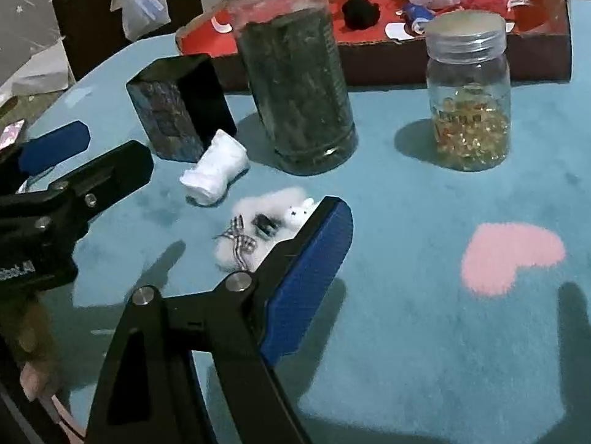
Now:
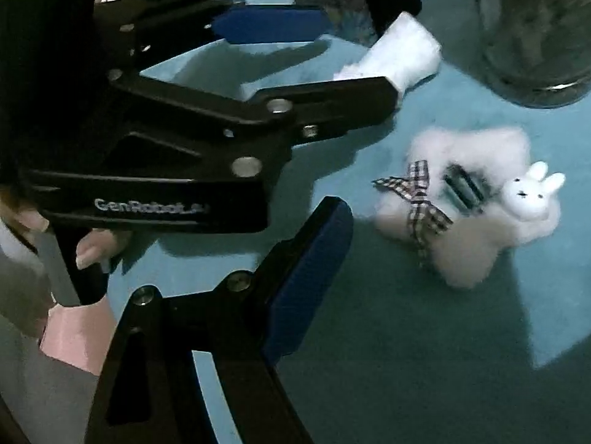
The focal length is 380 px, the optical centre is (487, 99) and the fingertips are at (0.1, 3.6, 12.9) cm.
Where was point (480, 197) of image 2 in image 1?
[275, 228]
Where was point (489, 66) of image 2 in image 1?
[280, 156]
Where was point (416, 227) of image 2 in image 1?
[237, 251]
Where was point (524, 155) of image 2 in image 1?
[300, 198]
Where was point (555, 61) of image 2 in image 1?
[314, 138]
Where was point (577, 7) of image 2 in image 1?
[310, 94]
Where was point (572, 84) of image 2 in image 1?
[332, 151]
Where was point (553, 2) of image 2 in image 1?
[292, 95]
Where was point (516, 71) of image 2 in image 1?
[291, 150]
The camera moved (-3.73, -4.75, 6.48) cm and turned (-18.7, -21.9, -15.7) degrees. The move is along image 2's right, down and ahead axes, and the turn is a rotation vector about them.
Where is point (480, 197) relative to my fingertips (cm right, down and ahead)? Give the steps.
Match in image 1: (275, 228)
Lens distortion: too large to triangulate
Depth ~ 12.0 cm
Right of the camera = (x - centre x) * depth / focal length = (480 - 487) * 12.0 / 380 = -0.2 cm
Down from the camera = (y - centre y) * depth / focal length = (197 - 99) * 12.0 / 380 = 3.1 cm
From the fingertips = (right, down, depth) - fingertips = (-0.2, 3.1, 12.0) - (0.1, 3.6, 12.9) = (-0.3, -0.5, -0.9) cm
Would closing now pinch that exact spot? yes
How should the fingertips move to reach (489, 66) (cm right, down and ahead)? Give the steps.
Match in image 1: (280, 156)
Lens distortion: noticeable, but triangulation still works here
Corrected for the turn = (280, 156) rotated by (18.7, 21.9, 15.7) degrees = (449, -3)
Parallax in y = -3 - 66 = -69 px
Pixels from centre = -3 - 99 = -102 px
Depth = (focal length * move down - pixels from centre * move ahead) / parallax = (380 * (-4.75) - (-102) * 6.48) / (-69) = (-1805 - (-660.96)) / (-69) = -1144.04 / (-69) = 16.6 cm
Right of the camera = (x - centre x) * depth / focal length = (489 - 487) * 16.6 / 380 = 0.1 cm
Down from the camera = (y - centre y) * depth / focal length = (66 - 99) * 16.6 / 380 = -1.4 cm
From the fingertips = (right, down, depth) - fingertips = (0.1, -1.4, 16.6) - (0.1, 3.6, 12.9) = (0.0, -5.0, 3.7) cm
Would closing now pinch that exact spot? no
